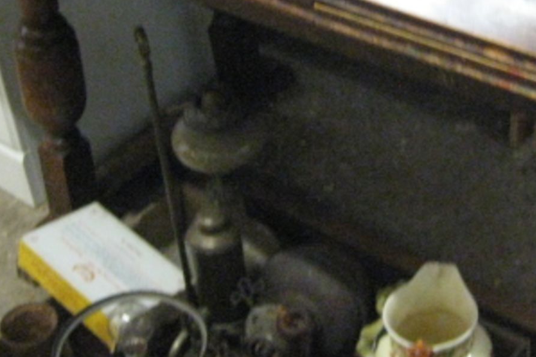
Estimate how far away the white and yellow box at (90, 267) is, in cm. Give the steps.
Endpoints: (19, 242), (184, 287)
Physical span ≈ 20.5 cm
Span in pixels = √((184 − 19)² + (287 − 242)²) = 171 px
Focal length ≈ 1060 px
Depth = focal length × physical span ÷ span in pixels = 1060 × 20.5 ÷ 171 = 127.1 cm
